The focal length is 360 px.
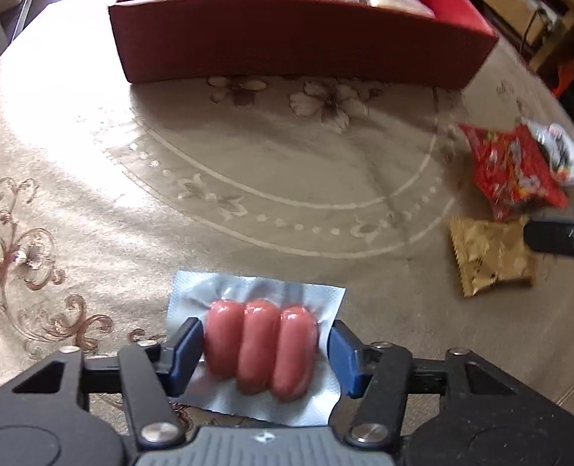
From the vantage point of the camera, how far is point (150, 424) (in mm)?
60

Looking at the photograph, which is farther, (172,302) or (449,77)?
(449,77)

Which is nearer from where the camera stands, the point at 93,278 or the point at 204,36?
the point at 93,278

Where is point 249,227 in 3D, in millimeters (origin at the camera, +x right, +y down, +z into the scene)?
(-20, -3, 192)

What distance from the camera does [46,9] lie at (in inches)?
9.99

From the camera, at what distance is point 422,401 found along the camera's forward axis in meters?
0.166

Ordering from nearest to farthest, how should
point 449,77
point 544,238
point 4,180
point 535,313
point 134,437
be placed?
point 134,437 < point 544,238 < point 4,180 < point 535,313 < point 449,77

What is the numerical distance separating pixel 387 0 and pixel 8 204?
313mm

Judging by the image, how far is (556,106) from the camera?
12.18 inches

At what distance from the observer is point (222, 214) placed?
7.57 inches

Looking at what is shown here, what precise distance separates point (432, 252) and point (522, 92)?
0.253m

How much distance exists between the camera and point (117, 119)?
0.208 meters

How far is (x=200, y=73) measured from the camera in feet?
0.742

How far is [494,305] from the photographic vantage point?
0.199 meters

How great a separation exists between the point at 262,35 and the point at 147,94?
88mm

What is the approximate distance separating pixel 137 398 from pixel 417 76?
283mm

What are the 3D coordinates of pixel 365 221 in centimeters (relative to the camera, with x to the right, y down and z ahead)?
(4.6, -0.7, 20.5)

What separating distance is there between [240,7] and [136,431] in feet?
0.706

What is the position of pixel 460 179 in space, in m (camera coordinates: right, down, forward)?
(0.125, -0.039, 0.232)

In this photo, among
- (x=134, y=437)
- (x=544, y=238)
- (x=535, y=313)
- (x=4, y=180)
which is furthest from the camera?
(x=535, y=313)

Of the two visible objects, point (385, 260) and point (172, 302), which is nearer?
point (172, 302)

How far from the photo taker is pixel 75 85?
0.707 ft

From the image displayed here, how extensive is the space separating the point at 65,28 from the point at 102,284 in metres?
0.254
